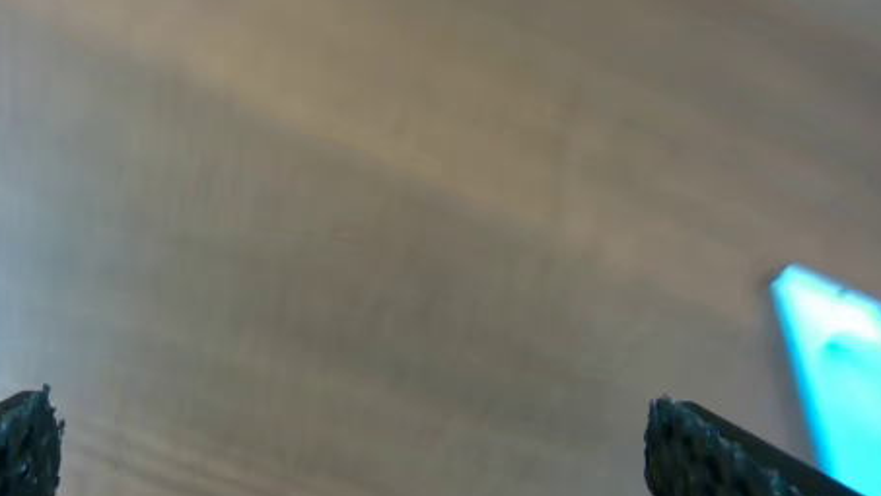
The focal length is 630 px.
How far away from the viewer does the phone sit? I'd say 257 mm.
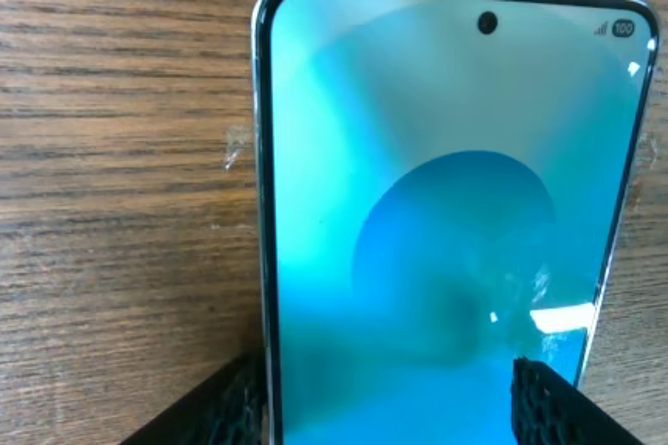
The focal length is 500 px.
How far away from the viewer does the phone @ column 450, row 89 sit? I'd say 80 mm.
